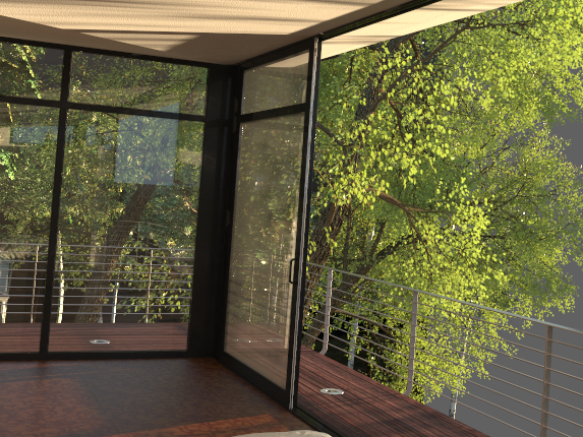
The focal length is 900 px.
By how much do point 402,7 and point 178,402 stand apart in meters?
3.02

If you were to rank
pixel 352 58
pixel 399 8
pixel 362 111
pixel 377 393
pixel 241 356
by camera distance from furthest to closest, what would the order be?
pixel 352 58, pixel 362 111, pixel 241 356, pixel 377 393, pixel 399 8

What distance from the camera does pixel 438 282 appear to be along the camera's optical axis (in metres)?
12.4

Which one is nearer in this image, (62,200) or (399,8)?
(399,8)

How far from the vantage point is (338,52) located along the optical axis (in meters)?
7.43

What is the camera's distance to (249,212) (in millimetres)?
7087

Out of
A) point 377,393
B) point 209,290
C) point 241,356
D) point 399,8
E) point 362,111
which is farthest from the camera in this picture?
point 362,111

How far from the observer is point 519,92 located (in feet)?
54.4

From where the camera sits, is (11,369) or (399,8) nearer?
(399,8)

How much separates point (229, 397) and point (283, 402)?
16.5 inches

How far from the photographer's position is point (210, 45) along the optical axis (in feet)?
20.2

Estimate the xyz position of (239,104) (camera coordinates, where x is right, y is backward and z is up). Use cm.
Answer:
(-43, -750, 95)

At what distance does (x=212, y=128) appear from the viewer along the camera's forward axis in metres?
7.70

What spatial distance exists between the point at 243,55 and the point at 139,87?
3.30 ft

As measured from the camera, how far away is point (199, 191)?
770 cm

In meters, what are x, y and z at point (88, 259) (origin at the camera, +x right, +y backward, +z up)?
(-1.61, -7.42, -0.32)

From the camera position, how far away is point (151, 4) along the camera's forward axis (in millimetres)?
4304

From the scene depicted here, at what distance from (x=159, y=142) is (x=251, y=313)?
5.57 feet

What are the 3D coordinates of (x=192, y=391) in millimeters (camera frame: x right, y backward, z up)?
(-680, -6471, -1204)

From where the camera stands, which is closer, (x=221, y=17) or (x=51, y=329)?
(x=221, y=17)

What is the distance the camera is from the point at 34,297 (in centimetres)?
730

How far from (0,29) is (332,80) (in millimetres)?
11176

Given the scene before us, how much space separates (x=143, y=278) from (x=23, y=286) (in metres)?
0.92
